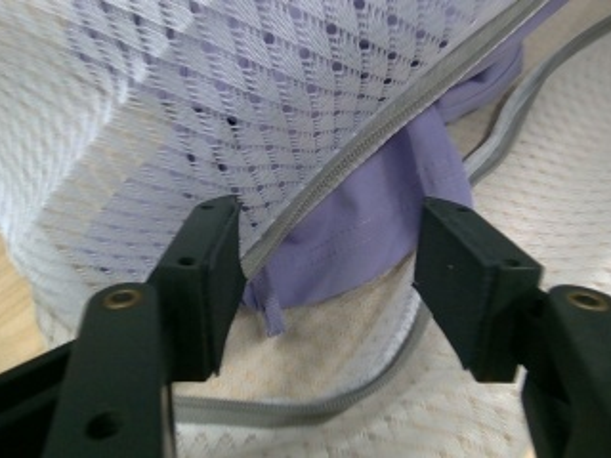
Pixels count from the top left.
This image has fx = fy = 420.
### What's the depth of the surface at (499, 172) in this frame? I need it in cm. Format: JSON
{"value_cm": 16.7}

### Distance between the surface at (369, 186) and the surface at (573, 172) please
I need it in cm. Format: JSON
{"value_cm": 8.9}

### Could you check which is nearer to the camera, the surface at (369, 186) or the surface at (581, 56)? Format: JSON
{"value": "surface at (369, 186)"}

